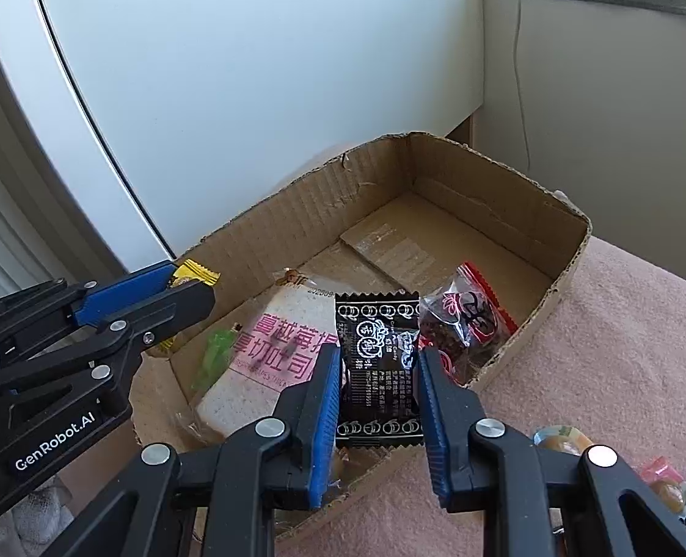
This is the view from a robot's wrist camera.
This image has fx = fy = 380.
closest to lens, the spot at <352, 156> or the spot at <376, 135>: The spot at <352, 156>
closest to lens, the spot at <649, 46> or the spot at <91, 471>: The spot at <91, 471>
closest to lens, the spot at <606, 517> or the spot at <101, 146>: The spot at <606, 517>
